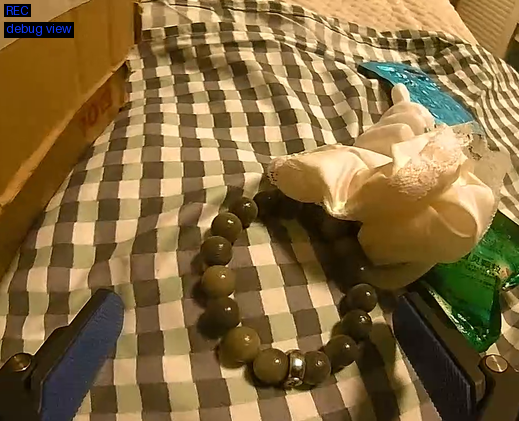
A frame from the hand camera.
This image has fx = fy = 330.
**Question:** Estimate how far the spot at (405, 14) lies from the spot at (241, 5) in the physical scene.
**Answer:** About 183 millimeters.

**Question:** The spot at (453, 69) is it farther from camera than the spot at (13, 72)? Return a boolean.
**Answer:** True

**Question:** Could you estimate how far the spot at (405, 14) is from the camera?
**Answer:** About 273 millimeters.

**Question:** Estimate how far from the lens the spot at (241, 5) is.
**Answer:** About 213 millimeters.

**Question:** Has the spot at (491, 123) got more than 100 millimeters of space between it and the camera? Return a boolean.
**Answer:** True

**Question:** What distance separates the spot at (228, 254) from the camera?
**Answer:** About 118 millimeters.

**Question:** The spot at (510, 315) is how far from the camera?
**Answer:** About 126 millimeters.

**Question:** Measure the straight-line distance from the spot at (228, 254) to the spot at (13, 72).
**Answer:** About 94 millimeters.

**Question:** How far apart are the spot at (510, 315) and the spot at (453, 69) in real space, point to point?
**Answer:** About 221 millimeters.

